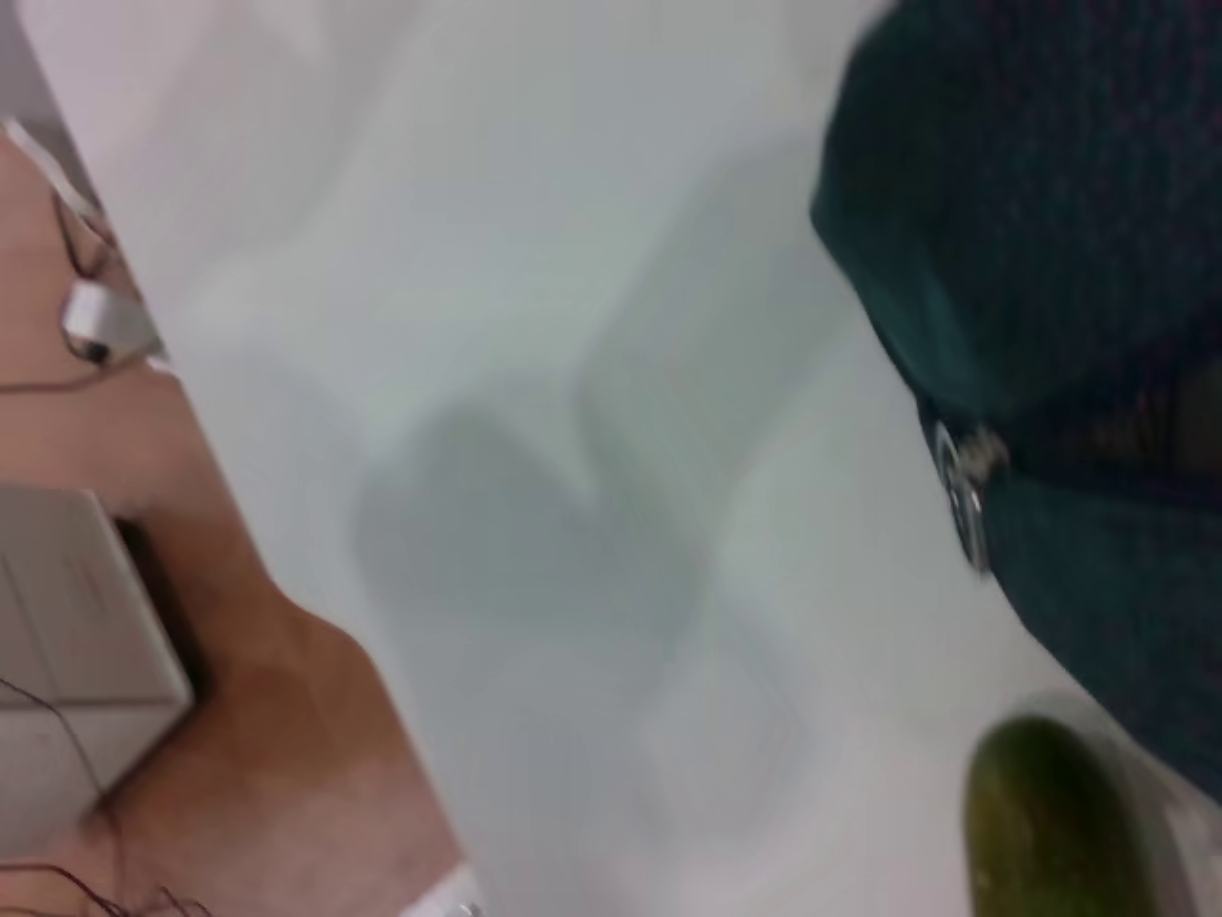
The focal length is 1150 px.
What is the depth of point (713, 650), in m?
0.372
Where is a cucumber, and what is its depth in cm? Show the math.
Pixel: (1054, 851)
Edge pixels: (965, 816), (1125, 816)
Span in pixels = 1125 - 965 = 160 px
Real span: about 4.3 cm
Distance = focal length * real span / span in pixels = 1150 * 4.3 / 160 = 30.9 cm
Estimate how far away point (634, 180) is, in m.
0.397
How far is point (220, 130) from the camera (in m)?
0.495
